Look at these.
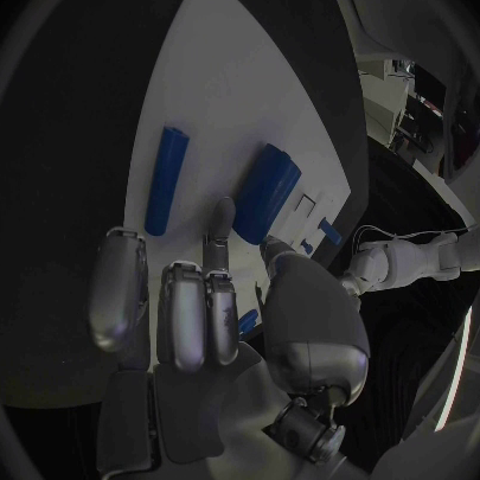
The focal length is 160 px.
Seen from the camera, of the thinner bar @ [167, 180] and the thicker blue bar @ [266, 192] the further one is the thicker blue bar.
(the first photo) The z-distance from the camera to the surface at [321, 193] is 217 mm.
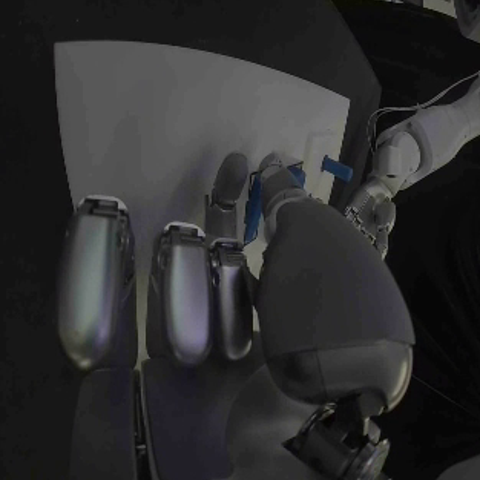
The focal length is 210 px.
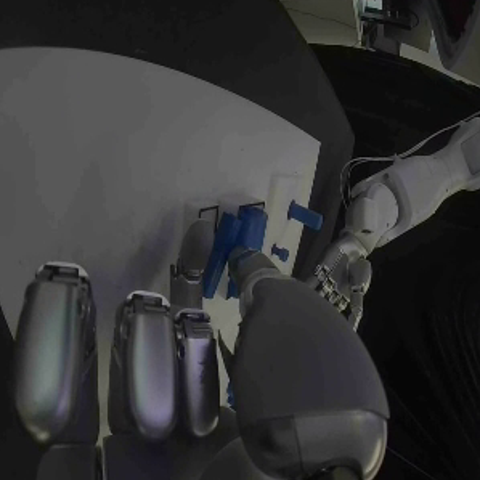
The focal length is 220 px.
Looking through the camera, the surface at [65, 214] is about 86 mm away.
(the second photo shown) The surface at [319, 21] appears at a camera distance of 184 mm.
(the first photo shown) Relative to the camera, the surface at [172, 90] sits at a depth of 63 mm.
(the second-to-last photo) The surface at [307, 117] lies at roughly 231 mm from the camera.
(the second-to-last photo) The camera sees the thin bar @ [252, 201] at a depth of 193 mm.
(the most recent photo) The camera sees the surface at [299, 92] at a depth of 263 mm.
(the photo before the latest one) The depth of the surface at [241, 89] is 146 mm.
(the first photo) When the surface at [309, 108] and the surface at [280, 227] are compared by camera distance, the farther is the surface at [280, 227].
